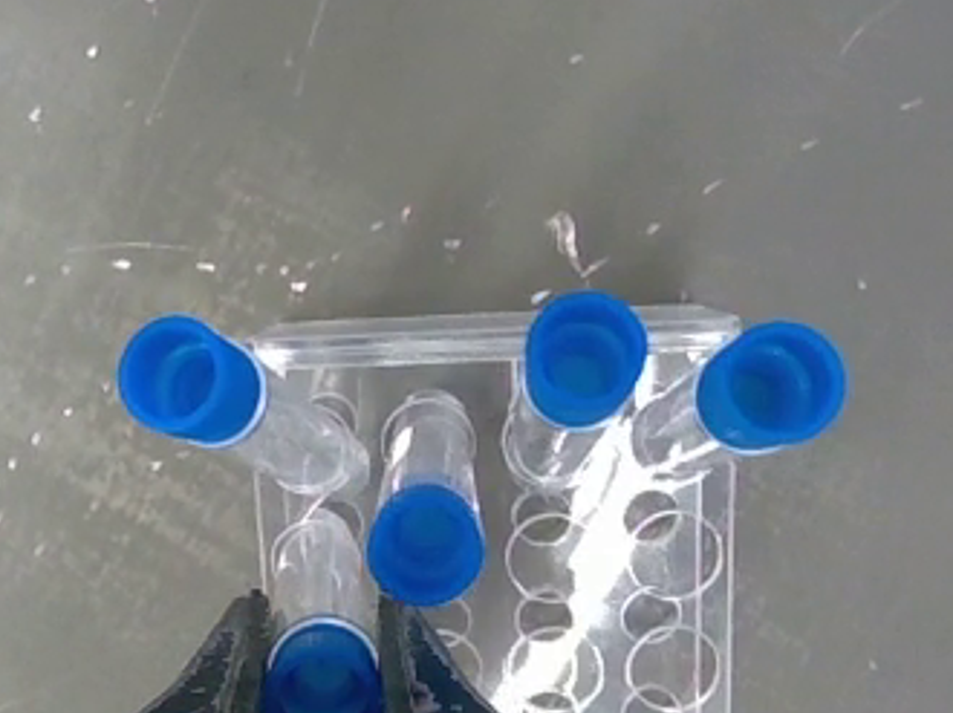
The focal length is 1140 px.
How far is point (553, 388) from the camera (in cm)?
11.5
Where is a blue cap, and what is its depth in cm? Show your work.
Pixel: (584, 344)
Edge pixels: (586, 292), (586, 425)
Apparent size = 425 - 292 = 133 px
Actual size ≈ 1.3 cm
Distance from the camera = focal length · actual size / apparent size = 1140 · 1.3 / 133 = 11.1 cm
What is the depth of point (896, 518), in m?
0.20
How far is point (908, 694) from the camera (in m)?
0.21
